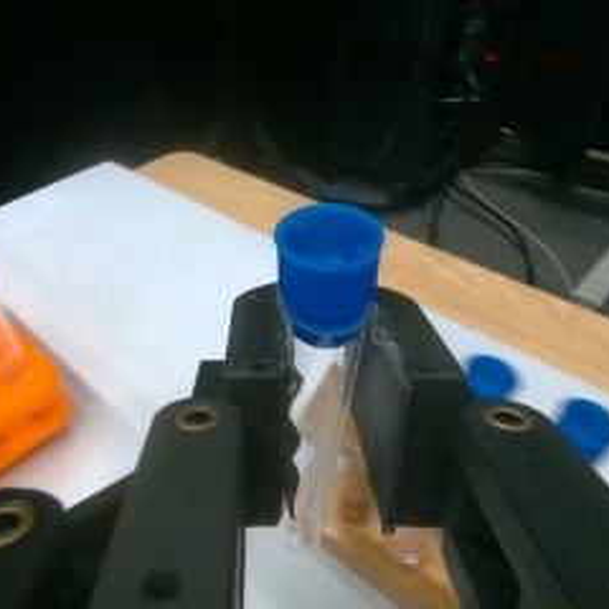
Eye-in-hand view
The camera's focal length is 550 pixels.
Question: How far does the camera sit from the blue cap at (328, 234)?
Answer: 7.3 cm

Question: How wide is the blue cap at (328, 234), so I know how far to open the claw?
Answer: 1.2 cm

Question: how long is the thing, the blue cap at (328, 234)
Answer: 2.0 cm

